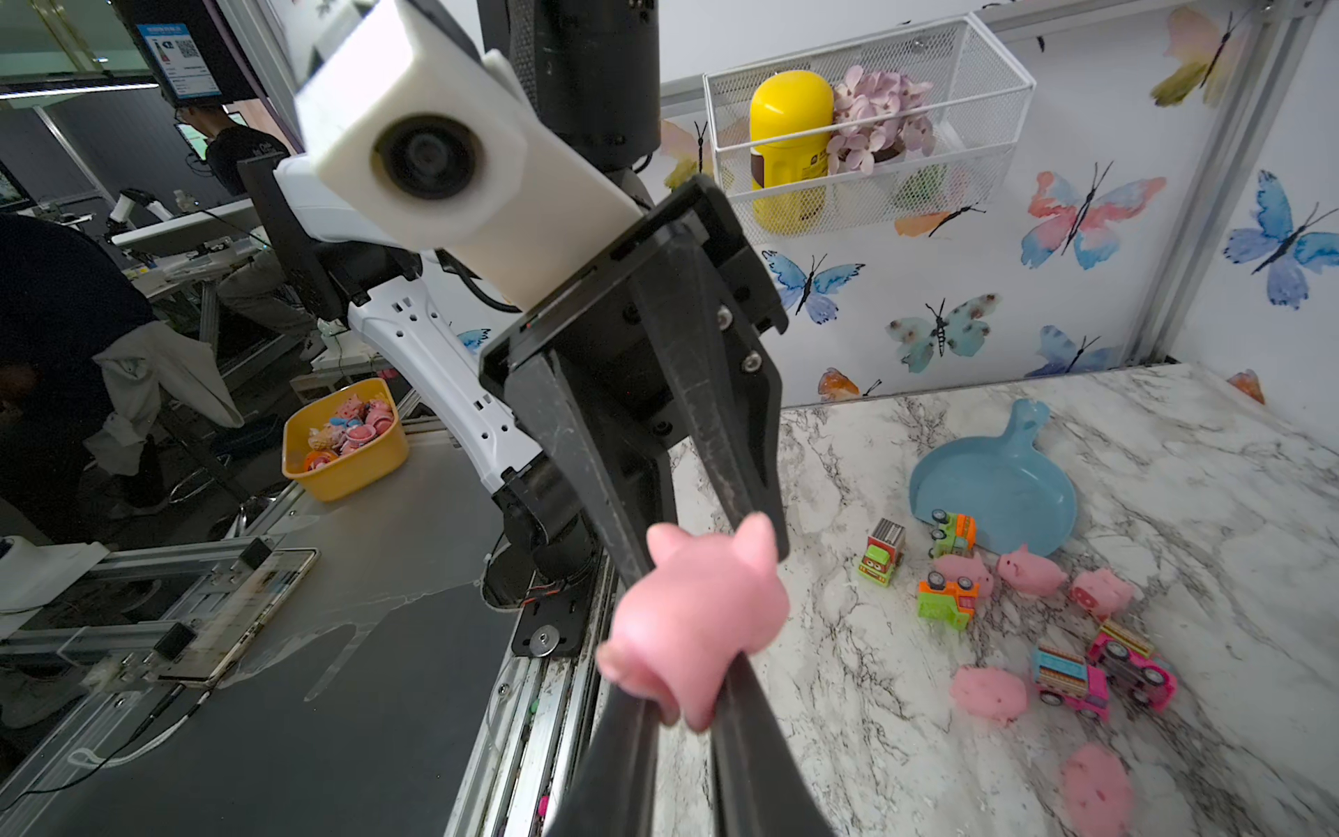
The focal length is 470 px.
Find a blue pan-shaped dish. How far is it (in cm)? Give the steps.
Pixel: (987, 478)
Endpoints: (913, 514), (1060, 469)
Size in the image = √((1060 − 913)² + (514 − 469)²) = 154 px
Physical size ≈ 15.4 cm
Depth = focal length × physical size ÷ size in the image = 470 × 15.4 ÷ 154 = 47.0 cm
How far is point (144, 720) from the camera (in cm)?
49.2
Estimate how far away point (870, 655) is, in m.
0.405
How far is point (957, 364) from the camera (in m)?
0.712
